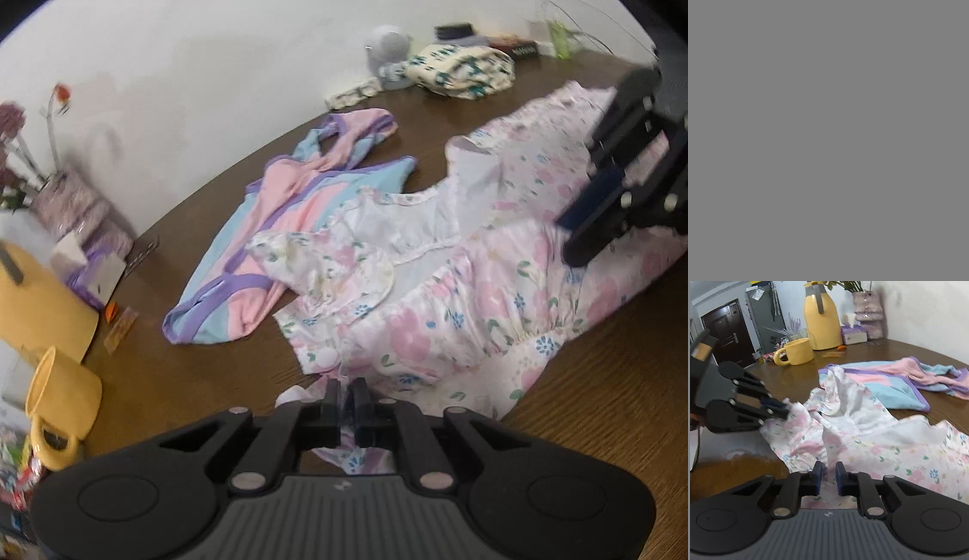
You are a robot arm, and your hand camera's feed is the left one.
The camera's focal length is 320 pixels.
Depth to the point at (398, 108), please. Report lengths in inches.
16.1 inches.
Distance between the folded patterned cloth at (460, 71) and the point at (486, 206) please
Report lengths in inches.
11.9 inches.
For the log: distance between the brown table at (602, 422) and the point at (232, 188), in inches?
20.5 inches.
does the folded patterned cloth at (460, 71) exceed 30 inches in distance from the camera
No.
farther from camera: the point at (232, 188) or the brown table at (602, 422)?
The point at (232, 188).
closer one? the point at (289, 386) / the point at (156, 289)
The point at (289, 386).
